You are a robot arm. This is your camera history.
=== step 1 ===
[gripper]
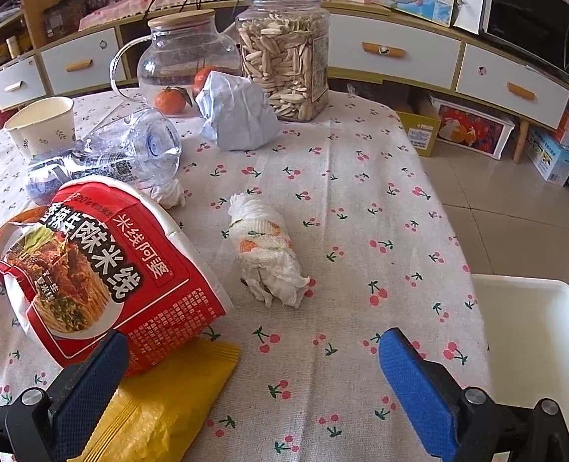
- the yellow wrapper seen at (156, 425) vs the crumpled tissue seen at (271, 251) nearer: the yellow wrapper
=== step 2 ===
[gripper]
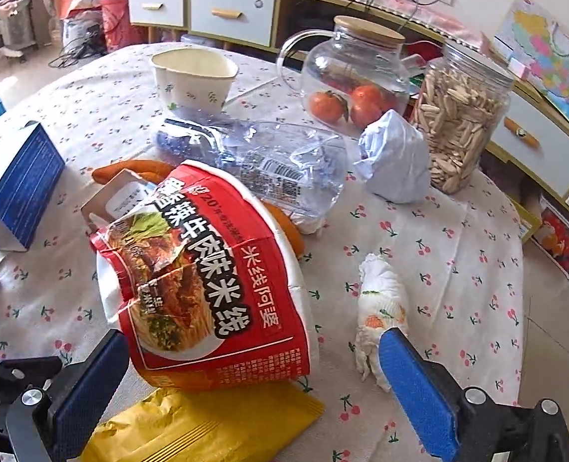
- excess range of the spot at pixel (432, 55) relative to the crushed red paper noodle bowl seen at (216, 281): 56.8 cm
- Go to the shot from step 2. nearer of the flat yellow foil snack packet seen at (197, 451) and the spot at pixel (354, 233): the flat yellow foil snack packet seen at (197, 451)
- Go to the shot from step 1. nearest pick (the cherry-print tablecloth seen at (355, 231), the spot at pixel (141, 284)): the spot at pixel (141, 284)
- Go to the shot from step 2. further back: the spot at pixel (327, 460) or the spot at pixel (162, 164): the spot at pixel (162, 164)
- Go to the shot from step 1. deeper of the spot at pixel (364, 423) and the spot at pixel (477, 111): the spot at pixel (477, 111)
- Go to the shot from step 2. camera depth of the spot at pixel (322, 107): 34.0 cm
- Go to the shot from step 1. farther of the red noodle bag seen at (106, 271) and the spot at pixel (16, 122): the spot at pixel (16, 122)
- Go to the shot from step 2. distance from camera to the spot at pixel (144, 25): 102.4 cm
